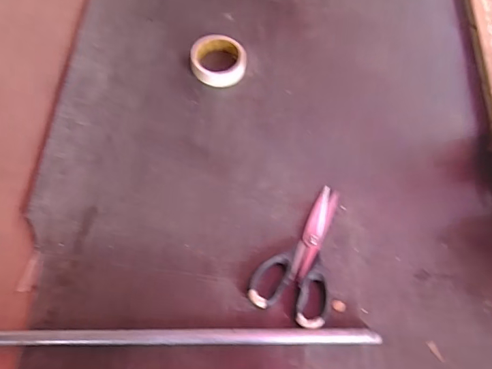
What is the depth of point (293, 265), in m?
0.573
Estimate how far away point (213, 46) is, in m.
0.689
